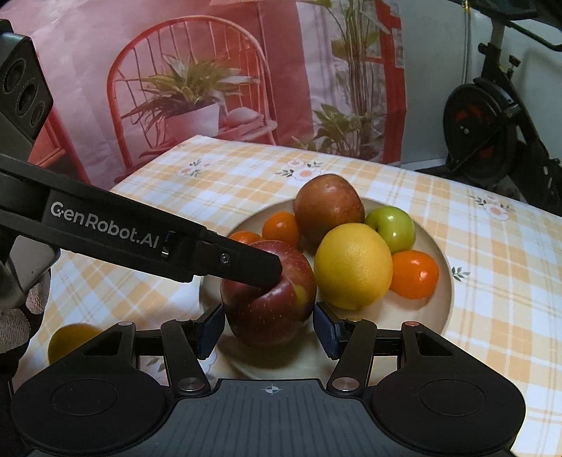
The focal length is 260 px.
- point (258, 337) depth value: 5 in.
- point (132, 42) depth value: 16 in.
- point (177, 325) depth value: 4 in.
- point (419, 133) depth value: 45 in.
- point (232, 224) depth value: 12 in.
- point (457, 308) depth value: 7 in.
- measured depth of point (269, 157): 16 in.
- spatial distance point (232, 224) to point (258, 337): 7 in.
